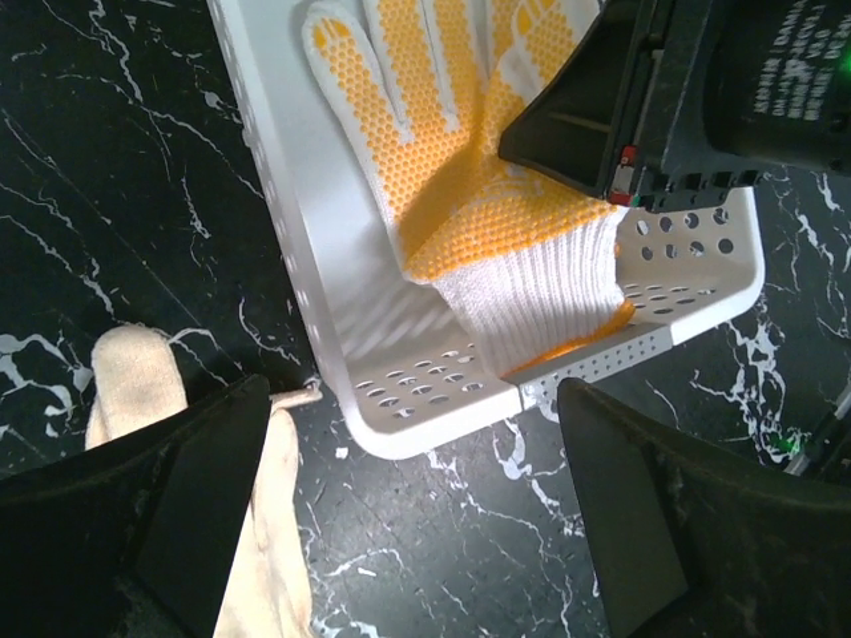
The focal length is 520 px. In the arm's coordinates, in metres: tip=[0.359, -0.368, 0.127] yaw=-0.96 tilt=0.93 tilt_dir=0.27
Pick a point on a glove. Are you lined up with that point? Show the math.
Glove: at (515, 249)
Where the gripper would land if lowered vertically: (323, 361)
Offset right in the picture ~ 0.067 m
Offset up in the picture ~ 0.049 m
Picture right, in the arm's axes = (cos(yaw), sin(yaw)) = (cos(-0.96), sin(-0.96)) = (0.574, -0.819)
Picture up, in the arm's axes = (-sin(yaw), cos(yaw)) = (0.819, 0.574)
Move = offset right * picture right + offset up * picture up = 0.067 * (0.574, -0.819) + 0.049 * (0.819, 0.574) = (0.079, -0.027) m
New position = tip + move = (0.359, -0.368) + (0.079, -0.027) = (0.438, -0.395) m
Length of the move = sqrt(0.079**2 + (-0.027)**2) = 0.083 m
Lined up (within 0.02 m)? 0.083 >= 0.02, so no
